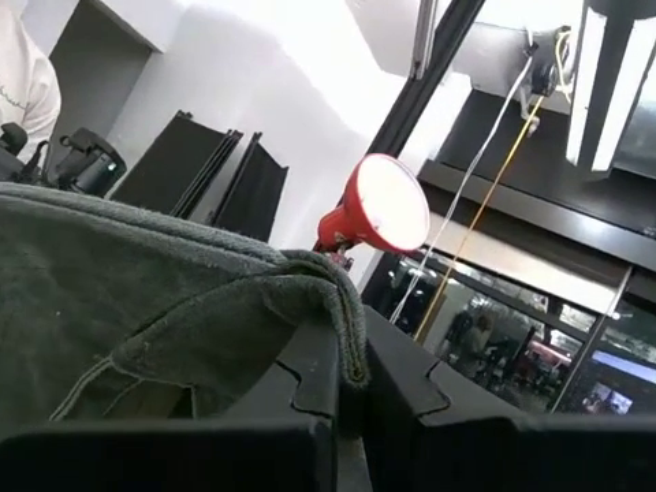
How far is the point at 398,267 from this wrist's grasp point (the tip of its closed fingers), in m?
3.73

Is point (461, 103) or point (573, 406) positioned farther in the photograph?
point (461, 103)

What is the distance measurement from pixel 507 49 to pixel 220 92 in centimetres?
202.6

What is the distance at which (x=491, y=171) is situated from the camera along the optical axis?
356.6cm

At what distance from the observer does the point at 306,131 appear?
3312 mm

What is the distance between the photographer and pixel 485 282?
357.7 centimetres

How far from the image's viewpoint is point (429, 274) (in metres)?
3.71

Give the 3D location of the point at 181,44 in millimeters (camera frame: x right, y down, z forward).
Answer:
(-1114, -1524, 3268)

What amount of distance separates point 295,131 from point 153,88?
3.766ft

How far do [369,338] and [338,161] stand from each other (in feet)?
11.45

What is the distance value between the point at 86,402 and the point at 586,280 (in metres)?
3.76

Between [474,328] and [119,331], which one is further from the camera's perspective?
[474,328]

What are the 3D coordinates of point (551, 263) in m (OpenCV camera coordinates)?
(1.689, 0.129, 3.427)

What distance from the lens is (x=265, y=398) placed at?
62mm

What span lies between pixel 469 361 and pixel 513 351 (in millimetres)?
329

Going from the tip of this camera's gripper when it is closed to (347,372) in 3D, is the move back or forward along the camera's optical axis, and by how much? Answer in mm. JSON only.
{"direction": "back", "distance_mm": 22}

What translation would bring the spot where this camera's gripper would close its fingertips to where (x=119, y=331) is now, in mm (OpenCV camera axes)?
(-69, 8, 23)

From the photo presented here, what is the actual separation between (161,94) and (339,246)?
3.17 m

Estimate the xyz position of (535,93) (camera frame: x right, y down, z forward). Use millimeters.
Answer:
(1527, -1129, 3333)

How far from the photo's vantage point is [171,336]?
128 millimetres

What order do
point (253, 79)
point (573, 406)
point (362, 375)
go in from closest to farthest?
point (362, 375) → point (573, 406) → point (253, 79)

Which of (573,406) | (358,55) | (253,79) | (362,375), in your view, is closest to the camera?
(362,375)

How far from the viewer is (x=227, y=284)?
11.8cm

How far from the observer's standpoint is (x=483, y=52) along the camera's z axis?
3272mm

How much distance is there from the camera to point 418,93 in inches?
25.53

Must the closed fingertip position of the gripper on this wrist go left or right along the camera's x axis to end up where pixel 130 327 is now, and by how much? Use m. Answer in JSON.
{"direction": "left", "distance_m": 0.065}

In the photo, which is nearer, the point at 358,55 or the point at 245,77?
the point at 245,77
